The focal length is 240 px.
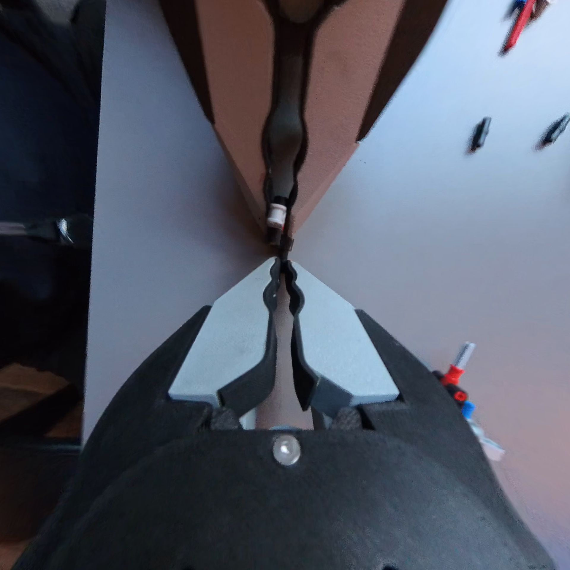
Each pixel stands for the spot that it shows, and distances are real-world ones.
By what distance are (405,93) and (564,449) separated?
244 millimetres

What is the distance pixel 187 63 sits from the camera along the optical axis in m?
0.086

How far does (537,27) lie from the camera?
0.455 ft

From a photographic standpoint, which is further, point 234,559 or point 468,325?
point 468,325

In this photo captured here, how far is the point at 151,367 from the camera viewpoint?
0.233 feet

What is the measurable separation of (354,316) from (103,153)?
7.39 inches

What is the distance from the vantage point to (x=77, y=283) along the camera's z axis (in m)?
0.237

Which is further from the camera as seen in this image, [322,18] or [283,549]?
[322,18]

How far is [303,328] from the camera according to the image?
8.7 centimetres

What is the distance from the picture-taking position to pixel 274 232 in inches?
4.87

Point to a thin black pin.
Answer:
(284, 246)

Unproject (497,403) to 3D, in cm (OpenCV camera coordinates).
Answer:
(13.5, 7.6, 15.2)

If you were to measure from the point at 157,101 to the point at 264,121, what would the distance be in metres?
0.105

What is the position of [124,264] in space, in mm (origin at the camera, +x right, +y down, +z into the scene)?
(-108, -14, 161)

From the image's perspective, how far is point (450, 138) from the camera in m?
0.145

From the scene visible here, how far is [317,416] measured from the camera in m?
0.154

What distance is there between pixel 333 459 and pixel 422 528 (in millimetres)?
17

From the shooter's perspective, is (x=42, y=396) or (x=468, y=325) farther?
(x=42, y=396)
